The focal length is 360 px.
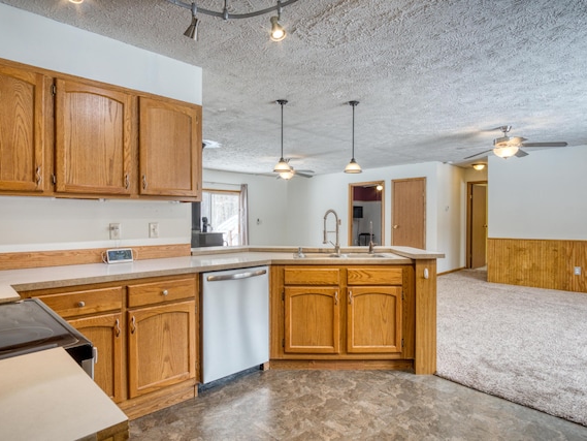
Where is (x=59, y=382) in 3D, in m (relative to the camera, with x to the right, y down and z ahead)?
(-0.48, 0.33, 0.74)

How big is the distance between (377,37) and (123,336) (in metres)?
2.44

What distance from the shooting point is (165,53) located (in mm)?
2661

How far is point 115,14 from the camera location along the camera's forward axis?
2.16 meters

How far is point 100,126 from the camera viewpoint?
2.31 meters

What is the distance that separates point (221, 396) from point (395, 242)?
6.02 m

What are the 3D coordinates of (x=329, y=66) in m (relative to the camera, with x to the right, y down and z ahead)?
(0.28, -1.22, 2.85)

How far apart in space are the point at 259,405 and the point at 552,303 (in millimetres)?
4719

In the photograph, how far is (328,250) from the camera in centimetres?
327

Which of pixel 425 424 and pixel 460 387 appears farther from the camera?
pixel 460 387

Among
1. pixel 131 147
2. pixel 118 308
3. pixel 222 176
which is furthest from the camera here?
pixel 222 176

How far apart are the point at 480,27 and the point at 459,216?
6.35 m

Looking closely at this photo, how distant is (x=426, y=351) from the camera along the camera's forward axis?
9.31ft

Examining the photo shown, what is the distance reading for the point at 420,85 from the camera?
3224mm

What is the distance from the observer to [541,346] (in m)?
3.36

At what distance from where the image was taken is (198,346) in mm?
2452

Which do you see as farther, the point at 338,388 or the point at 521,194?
the point at 521,194

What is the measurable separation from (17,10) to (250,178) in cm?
710

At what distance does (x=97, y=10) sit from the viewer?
212cm

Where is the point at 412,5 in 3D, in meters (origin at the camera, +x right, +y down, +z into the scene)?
(0.67, -1.20, 2.02)

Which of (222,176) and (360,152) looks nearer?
(360,152)

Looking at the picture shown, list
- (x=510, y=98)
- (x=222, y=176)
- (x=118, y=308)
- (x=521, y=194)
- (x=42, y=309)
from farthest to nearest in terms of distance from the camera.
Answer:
(x=222, y=176), (x=521, y=194), (x=510, y=98), (x=118, y=308), (x=42, y=309)

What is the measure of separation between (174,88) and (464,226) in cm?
726
